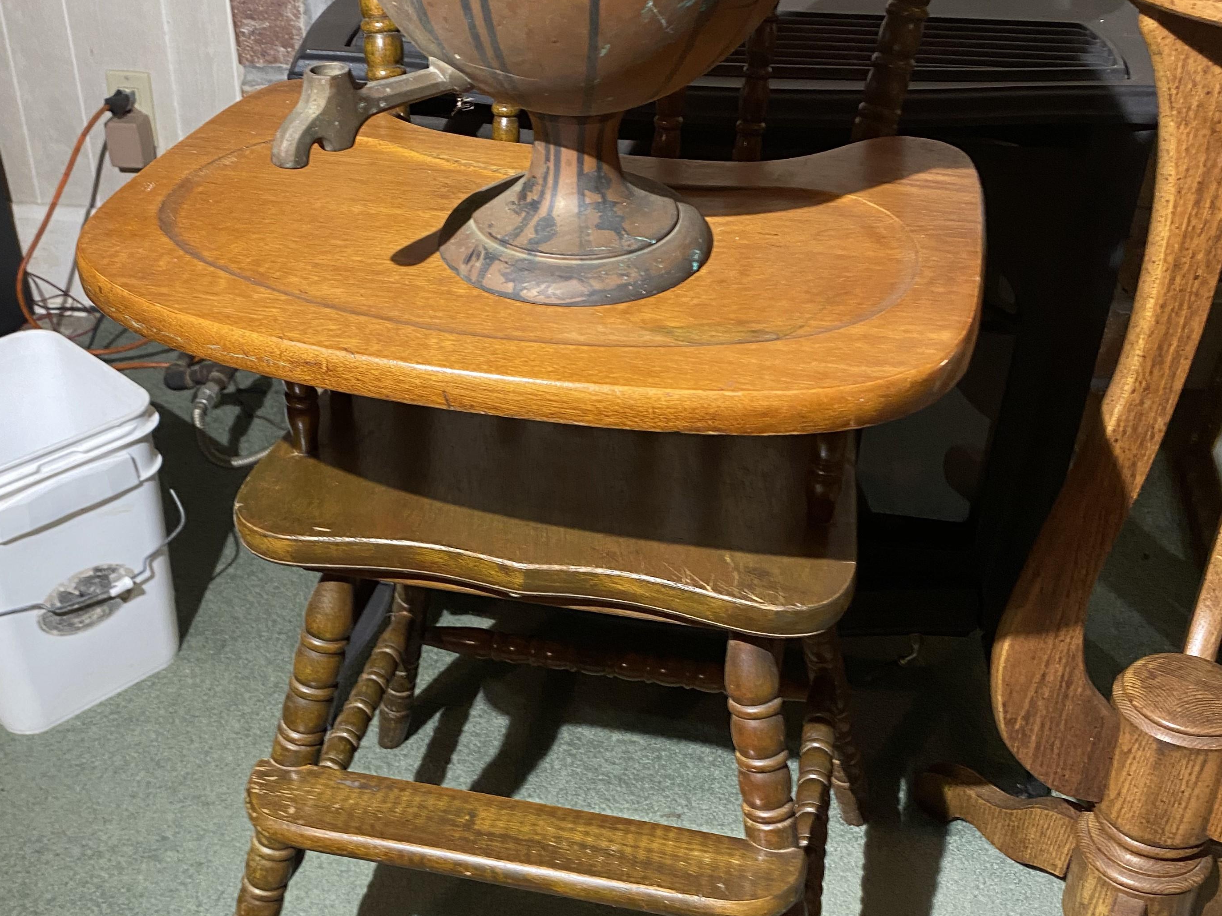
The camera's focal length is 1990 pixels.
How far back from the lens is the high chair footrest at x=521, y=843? Approximately 129.4 cm.
